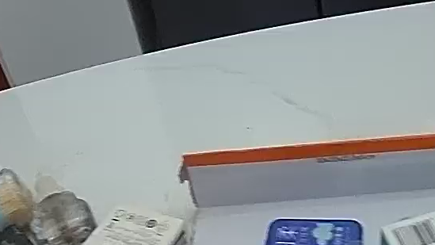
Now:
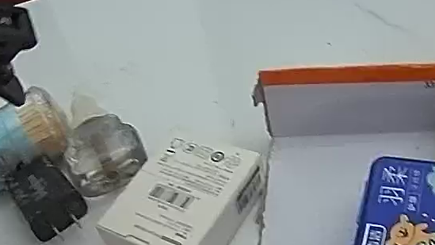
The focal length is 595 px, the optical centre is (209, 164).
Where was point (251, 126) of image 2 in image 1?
[180, 199]
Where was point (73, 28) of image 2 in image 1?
[37, 117]
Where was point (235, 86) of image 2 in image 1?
[169, 167]
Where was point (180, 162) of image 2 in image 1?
[122, 228]
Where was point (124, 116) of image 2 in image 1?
[78, 192]
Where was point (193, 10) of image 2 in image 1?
[138, 101]
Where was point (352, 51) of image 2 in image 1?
[267, 134]
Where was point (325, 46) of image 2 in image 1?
[245, 130]
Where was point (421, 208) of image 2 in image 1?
out of view
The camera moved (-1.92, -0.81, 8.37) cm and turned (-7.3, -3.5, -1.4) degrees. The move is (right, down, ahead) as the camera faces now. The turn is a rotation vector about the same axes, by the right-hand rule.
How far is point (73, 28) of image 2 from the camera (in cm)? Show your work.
Same point in image 1: (37, 117)
Lens distortion: too large to triangulate
Depth: about 49.1 cm
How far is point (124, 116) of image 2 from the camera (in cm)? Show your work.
Same point in image 1: (78, 192)
Lens distortion: small
Corrected for the turn = (78, 192) rotated by (7.3, 3.5, 1.4) degrees = (116, 113)
Shift in x = 116 - 124 = -8 px, too small to triangulate
Depth: about 39.7 cm
